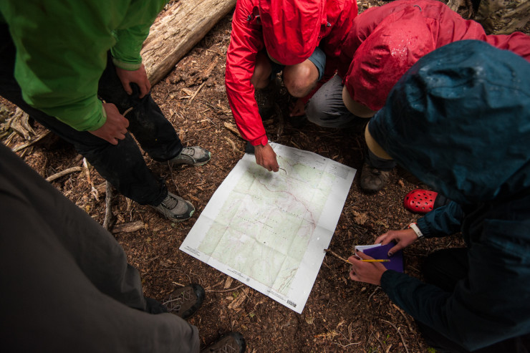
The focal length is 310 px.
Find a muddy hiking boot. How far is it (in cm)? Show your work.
Position in the image: (175, 208)
Endpoints: (152, 205), (194, 211)
Apparent size = √((194 − 152)² + (211 − 205)²) = 42 px
Physical size ≈ 17.2 cm
Distance = focal length × physical size ÷ apparent size = 310 × 17.2 ÷ 42 = 127.0 cm
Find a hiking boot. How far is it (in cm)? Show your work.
Position in the image: (185, 301)
Endpoints: (167, 309), (203, 291)
Apparent size = √((203 − 167)² + (309 − 291)²) = 40 px
Physical size ≈ 14.8 cm
Distance = focal length × physical size ÷ apparent size = 310 × 14.8 ÷ 40 = 114.7 cm
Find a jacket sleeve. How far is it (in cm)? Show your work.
Position in the image: (442, 221)
Endpoints: (420, 230), (463, 212)
Apparent size = √((463 − 420)² + (230 − 212)²) = 47 px
Physical size ≈ 15.7 cm
Distance = focal length × physical size ÷ apparent size = 310 × 15.7 ÷ 47 = 103.6 cm
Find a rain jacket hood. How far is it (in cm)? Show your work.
Position in the image: (387, 56)
Endpoints: (354, 99), (420, 10)
Apparent size = √((420 − 354)² + (99 − 10)²) = 111 px
Physical size ≈ 33.9 cm
Distance = focal length × physical size ÷ apparent size = 310 × 33.9 ÷ 111 = 94.7 cm
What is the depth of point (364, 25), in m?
1.10
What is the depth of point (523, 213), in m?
0.64
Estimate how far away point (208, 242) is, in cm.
124.3
